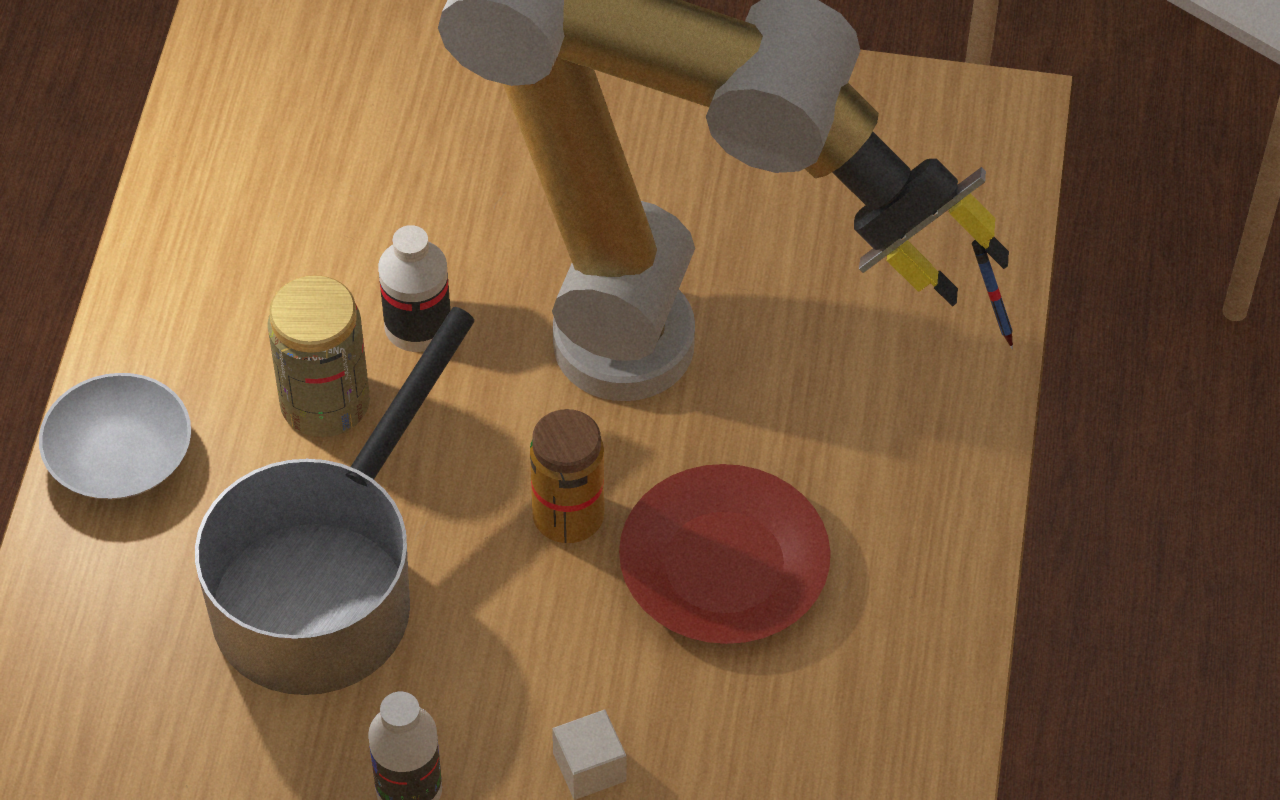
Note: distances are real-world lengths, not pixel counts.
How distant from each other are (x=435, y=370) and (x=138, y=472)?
0.280 meters

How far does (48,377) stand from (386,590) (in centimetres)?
104.8

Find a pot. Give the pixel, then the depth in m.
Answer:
(317, 555), 2.608 m

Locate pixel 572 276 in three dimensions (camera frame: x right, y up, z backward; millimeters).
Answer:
(-57, 104, -2622)

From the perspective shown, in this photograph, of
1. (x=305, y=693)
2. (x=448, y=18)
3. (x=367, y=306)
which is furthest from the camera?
(x=367, y=306)

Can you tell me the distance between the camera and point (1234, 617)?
10.975ft

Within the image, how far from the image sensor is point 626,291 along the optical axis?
259.7 centimetres

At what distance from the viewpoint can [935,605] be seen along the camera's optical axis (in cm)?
258.9

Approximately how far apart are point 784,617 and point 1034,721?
78.5cm

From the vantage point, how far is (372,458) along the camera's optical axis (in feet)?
8.375

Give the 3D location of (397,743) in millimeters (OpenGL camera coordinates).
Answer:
(-186, -263, -2391)

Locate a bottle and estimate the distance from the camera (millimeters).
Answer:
[413, 289], 2661 millimeters

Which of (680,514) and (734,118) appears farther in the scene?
(680,514)

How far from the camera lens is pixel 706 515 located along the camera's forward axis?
2.633 m

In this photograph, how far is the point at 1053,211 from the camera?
2.826m

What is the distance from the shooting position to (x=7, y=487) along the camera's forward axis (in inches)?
135.06

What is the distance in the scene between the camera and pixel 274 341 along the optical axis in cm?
259.0

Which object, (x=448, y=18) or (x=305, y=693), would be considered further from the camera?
(x=305, y=693)

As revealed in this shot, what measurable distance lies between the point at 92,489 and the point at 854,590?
0.647 m
